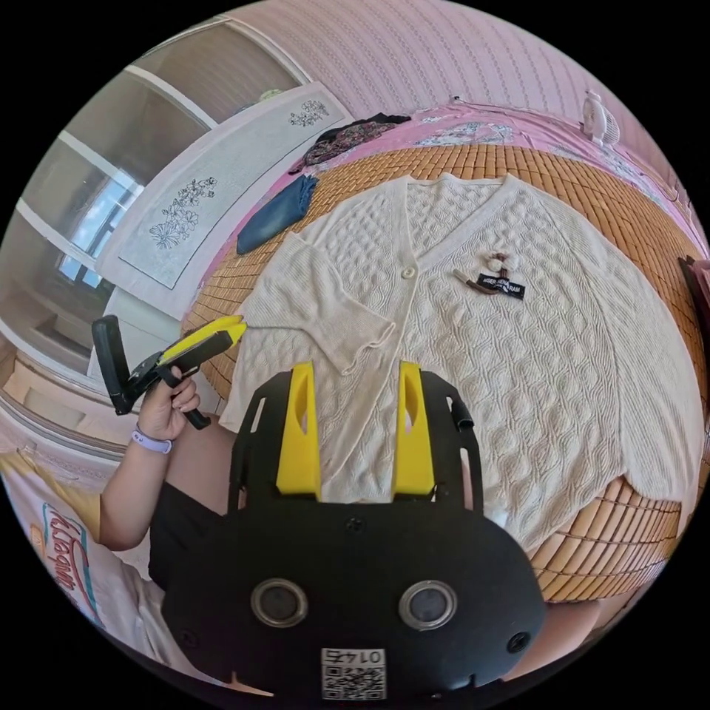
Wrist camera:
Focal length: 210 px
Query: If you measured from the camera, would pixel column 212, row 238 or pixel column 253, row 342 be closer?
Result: pixel column 253, row 342
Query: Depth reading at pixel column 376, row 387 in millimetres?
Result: approx. 208 millimeters
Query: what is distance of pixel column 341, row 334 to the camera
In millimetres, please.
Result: approx. 252 millimeters
